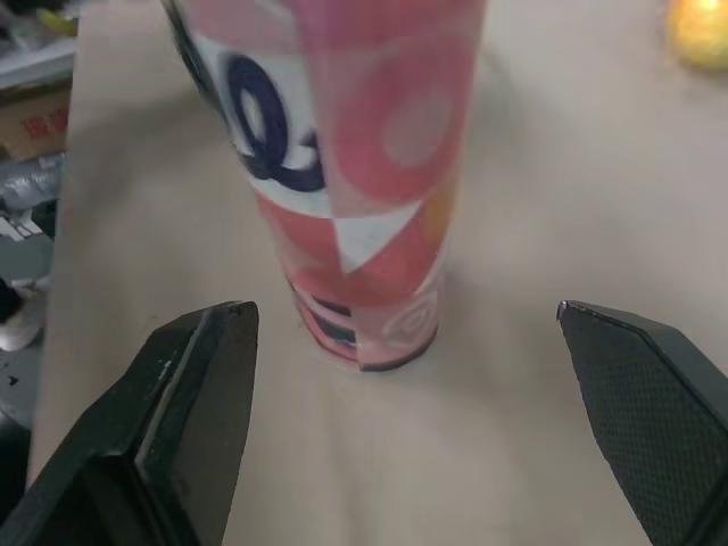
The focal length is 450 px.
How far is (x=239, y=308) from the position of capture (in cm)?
8.8

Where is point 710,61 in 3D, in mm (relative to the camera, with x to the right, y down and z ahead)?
(213, -132, 273)

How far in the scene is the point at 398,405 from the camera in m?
0.17

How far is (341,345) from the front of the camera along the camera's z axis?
16.3 centimetres

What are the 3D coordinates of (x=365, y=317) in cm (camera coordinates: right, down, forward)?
(0.0, 1.4, 14.4)

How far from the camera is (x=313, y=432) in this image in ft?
0.56

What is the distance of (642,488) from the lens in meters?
0.07

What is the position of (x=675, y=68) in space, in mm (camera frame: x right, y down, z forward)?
(203, -135, 288)

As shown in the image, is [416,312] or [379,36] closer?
[379,36]

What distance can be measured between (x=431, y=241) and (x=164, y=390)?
0.08 metres

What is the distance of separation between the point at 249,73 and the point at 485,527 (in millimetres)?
151

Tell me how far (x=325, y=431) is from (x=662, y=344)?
5.08 inches

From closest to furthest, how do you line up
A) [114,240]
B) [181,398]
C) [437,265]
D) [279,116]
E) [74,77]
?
1. [181,398]
2. [279,116]
3. [437,265]
4. [114,240]
5. [74,77]

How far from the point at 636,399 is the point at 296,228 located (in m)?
0.08

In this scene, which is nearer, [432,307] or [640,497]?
[640,497]

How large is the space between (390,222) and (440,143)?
0.073 feet

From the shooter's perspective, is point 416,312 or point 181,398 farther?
point 416,312

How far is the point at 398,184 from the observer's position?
4.02 inches

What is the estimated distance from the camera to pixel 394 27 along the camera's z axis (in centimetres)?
7.4

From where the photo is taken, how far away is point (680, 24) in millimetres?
274

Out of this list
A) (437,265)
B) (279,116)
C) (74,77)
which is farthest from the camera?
(74,77)

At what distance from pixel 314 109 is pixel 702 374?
0.256ft

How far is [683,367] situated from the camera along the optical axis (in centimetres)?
6.6
